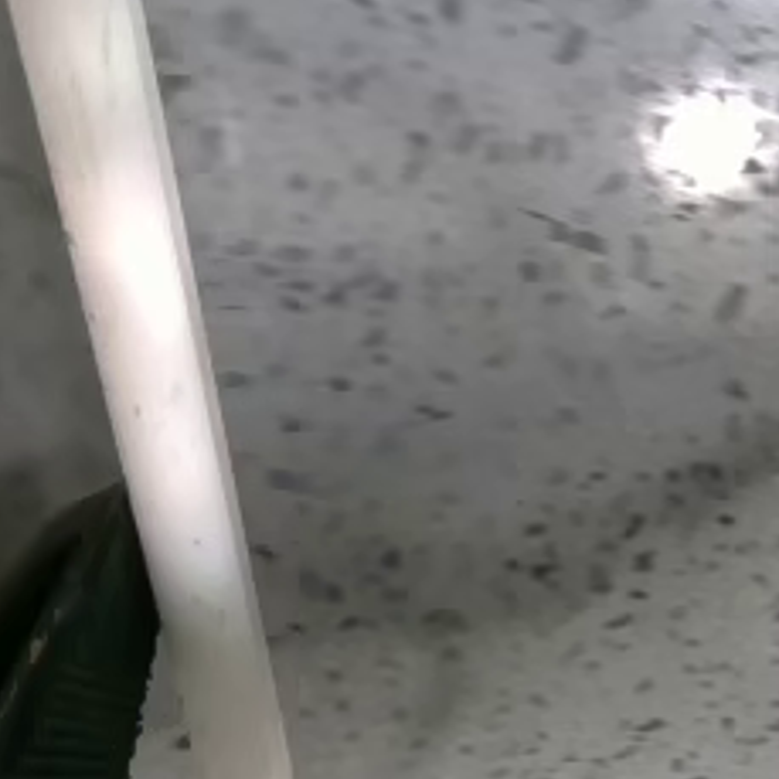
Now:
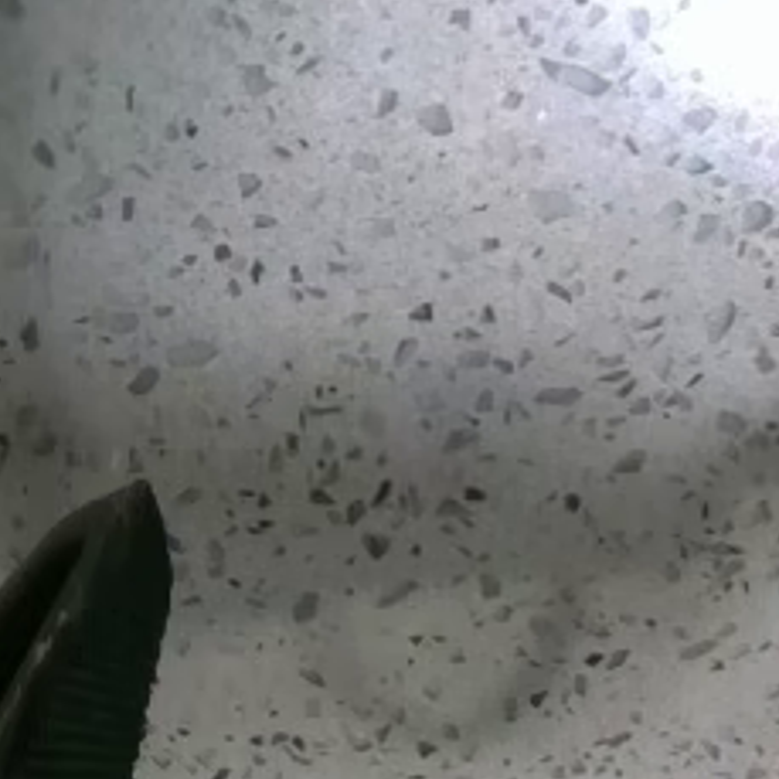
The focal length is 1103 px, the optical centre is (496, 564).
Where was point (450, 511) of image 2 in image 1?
out of view
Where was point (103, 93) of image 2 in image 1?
out of view
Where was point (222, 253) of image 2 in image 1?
out of view
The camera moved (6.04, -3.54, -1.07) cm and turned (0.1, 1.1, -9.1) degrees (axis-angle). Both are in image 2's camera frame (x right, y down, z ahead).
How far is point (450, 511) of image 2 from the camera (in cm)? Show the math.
In image 1: out of view, so can't triangulate
Estimated depth ~ 15.1 cm
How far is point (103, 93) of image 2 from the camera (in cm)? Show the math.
In image 1: out of view, so can't triangulate
Estimated depth ~ 12.2 cm
